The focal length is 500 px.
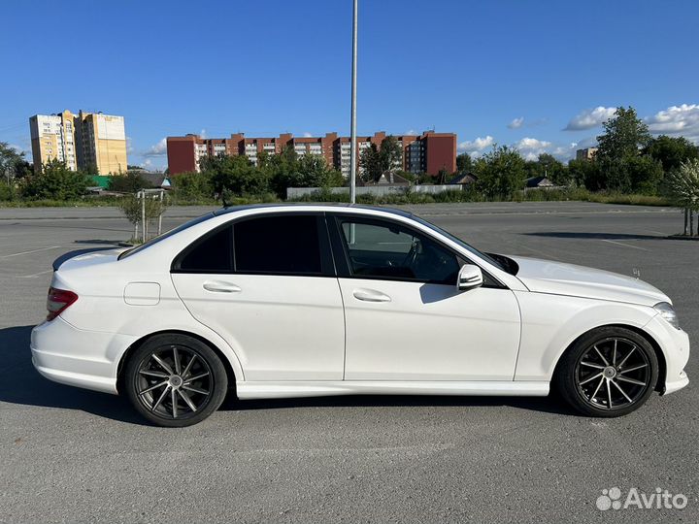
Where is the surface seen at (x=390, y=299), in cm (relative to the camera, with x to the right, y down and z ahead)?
(29, 26, 345)

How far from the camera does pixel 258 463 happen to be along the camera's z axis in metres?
3.12

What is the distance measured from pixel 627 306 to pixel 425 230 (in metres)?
1.53

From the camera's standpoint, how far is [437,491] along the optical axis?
9.21 feet

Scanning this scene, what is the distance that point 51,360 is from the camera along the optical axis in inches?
140

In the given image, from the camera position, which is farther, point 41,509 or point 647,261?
point 647,261

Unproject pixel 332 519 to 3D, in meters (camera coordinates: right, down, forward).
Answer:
(-0.09, 1.33, 2.57)

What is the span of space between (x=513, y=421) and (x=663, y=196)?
15870 millimetres

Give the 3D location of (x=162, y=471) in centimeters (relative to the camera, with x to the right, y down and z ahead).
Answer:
(-114, 127, 303)

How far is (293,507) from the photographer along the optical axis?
267 cm

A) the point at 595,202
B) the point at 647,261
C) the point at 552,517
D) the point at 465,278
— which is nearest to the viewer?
the point at 552,517

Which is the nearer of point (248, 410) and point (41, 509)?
point (41, 509)

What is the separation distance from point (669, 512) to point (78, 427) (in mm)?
3778

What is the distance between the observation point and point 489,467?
3.06 meters

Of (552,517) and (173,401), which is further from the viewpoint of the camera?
(173,401)

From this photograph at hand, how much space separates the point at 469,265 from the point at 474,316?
362 millimetres

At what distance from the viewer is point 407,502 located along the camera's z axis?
2.71 meters

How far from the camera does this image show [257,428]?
3578 millimetres

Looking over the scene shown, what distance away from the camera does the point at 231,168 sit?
62.0 metres

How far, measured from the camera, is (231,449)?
3279 mm

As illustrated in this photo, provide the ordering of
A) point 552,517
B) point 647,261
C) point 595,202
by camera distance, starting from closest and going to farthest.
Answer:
point 552,517
point 647,261
point 595,202

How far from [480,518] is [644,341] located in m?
1.91

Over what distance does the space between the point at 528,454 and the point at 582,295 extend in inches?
46.4
